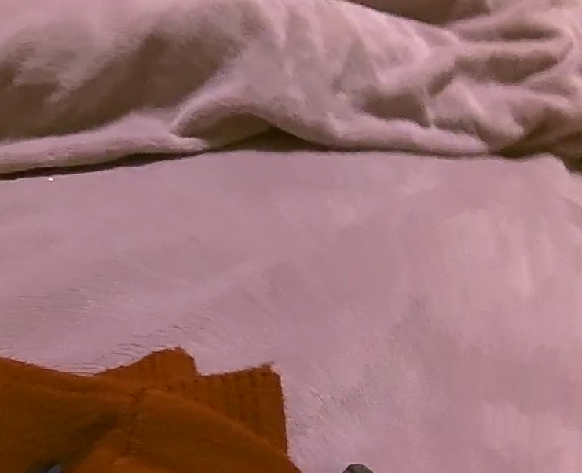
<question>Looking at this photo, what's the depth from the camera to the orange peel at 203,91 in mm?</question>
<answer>Not in frame</answer>
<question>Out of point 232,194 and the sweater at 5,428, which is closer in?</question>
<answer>sweater at 5,428</answer>
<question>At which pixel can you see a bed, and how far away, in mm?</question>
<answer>429,296, 246 mm</answer>
